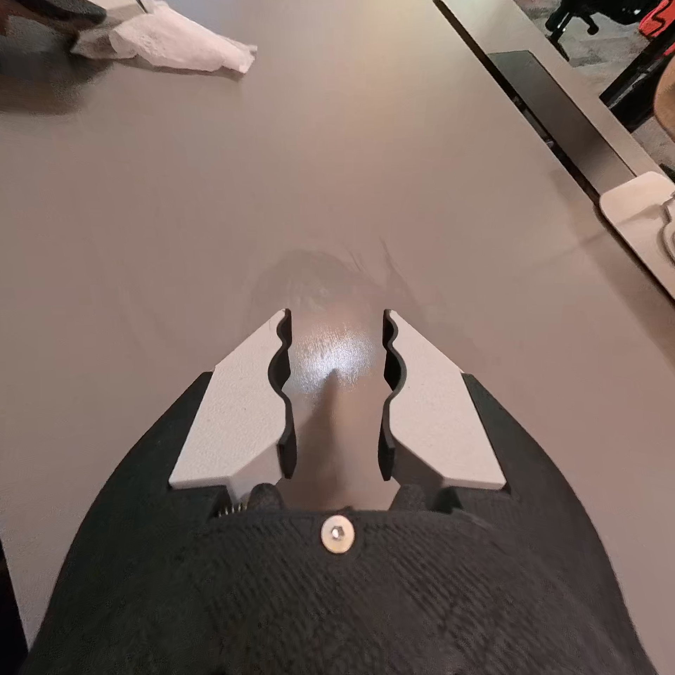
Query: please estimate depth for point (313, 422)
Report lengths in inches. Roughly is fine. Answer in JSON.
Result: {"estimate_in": 8}
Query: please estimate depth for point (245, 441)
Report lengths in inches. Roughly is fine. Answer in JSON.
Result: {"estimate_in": 3}
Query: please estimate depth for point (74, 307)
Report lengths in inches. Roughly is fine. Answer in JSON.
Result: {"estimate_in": 7}
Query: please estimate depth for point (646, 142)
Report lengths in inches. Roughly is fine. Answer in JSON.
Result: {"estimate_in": 75}
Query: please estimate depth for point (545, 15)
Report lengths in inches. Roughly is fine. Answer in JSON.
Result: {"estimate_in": 83}
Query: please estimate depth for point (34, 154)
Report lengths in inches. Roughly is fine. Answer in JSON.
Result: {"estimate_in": 8}
